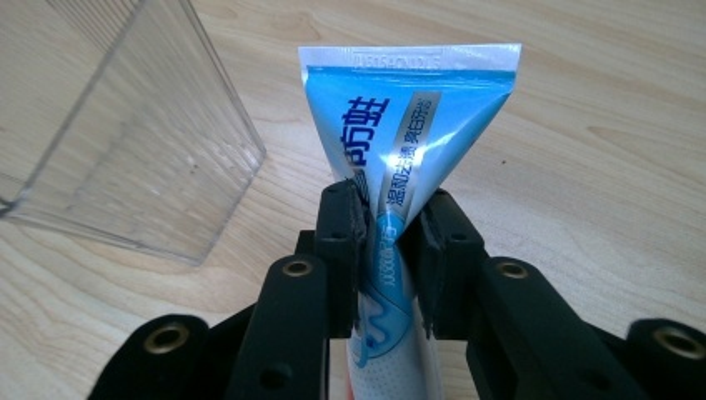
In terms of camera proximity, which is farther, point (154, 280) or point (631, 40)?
point (631, 40)

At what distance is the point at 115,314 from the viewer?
190 mm

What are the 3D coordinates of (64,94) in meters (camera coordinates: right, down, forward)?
(-0.165, -0.060, 0.206)

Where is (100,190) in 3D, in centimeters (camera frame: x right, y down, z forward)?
(-7.9, -0.3, 11.3)

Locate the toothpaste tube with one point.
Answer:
(392, 167)

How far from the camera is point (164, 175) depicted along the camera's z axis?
0.14m

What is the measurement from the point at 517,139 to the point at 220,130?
0.509 feet

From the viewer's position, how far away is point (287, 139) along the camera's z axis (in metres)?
0.21

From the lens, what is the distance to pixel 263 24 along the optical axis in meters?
0.25

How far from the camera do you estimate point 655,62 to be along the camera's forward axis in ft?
0.68

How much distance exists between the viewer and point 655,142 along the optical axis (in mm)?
191

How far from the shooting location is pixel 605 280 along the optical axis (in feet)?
0.56

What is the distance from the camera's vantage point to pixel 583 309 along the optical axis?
0.17 meters

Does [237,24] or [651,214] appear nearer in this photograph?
[651,214]

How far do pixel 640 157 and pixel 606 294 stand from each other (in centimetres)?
7.7

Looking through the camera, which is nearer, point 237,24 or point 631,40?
point 631,40

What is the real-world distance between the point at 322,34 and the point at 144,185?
0.16 meters

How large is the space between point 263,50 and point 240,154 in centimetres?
9.5
